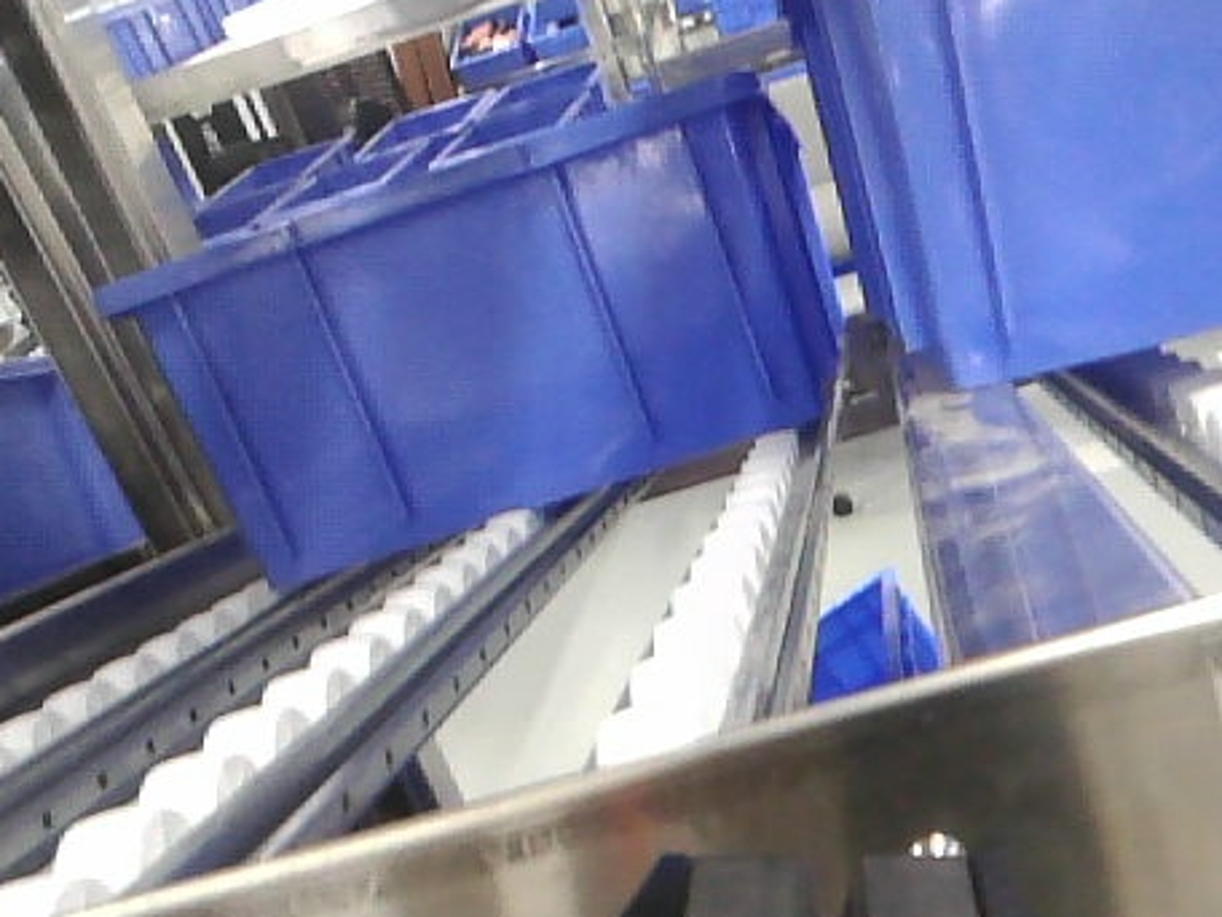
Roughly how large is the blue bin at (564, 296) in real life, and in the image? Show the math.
True size ≈ 33.6 cm
Opposite edges: (192, 415), (804, 220)
Apparent size = √((804 − 192)² + (415 − 220)²) = 642 px
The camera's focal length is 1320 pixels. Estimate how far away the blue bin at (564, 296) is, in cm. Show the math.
Distance = focal length × true size / apparent size = 1320 × 33.6 / 642 = 69.1 cm
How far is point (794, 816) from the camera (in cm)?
19.2
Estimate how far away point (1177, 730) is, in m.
0.188
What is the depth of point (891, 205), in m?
0.506
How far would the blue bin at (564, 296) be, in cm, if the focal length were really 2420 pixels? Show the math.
Distance = focal length × true size / apparent size = 2420 × 33.6 / 642 = 126.7 cm
